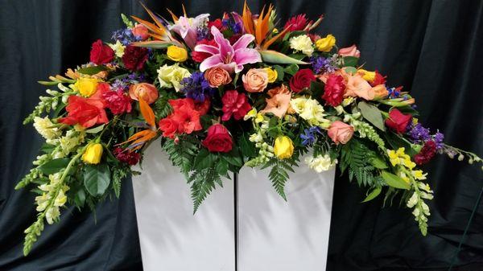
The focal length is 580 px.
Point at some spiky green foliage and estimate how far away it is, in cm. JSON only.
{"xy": [203, 185], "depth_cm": 140.3}
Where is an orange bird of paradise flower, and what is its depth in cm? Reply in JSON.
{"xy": [146, 133], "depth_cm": 137.7}
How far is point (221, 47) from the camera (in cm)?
141.4
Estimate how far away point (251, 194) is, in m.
1.562
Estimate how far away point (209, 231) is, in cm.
161.1
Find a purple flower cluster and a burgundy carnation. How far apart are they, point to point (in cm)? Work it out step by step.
Purple flower cluster: at (424, 135), depth ≈ 146.2 cm
Burgundy carnation: at (334, 90), depth ≈ 139.4 cm
Difference across the image ≈ 26.0 cm
Depth difference = 146.2 − 139.4 = 6.8 cm
Straight-line distance = √(difference across the image² + depth difference²) = √(26.0² + 6.8²) = 26.9 cm
